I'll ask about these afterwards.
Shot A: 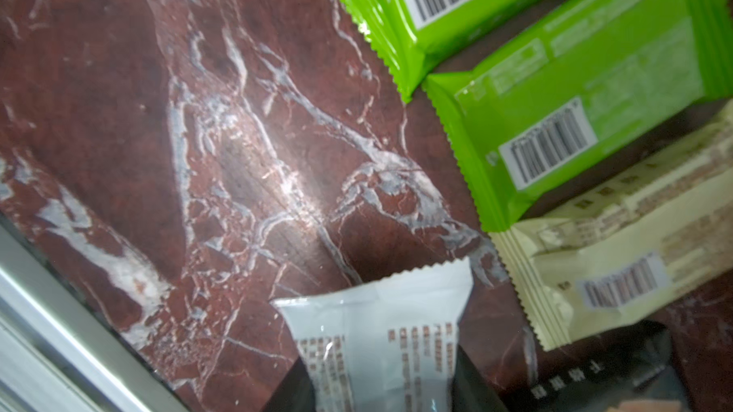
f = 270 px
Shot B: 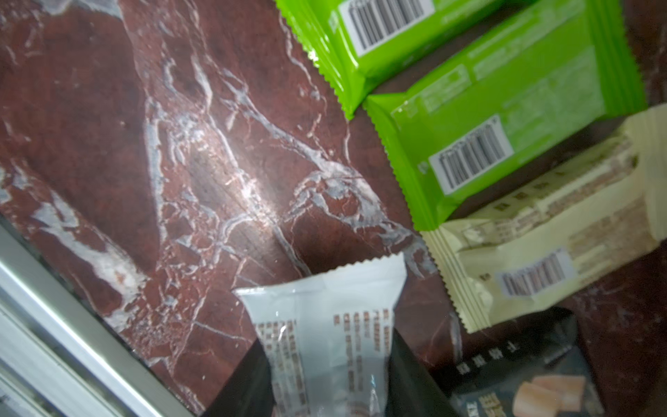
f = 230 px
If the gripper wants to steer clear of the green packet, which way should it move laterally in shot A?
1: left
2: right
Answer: 1: left
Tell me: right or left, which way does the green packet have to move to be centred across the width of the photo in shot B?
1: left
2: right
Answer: 1: left
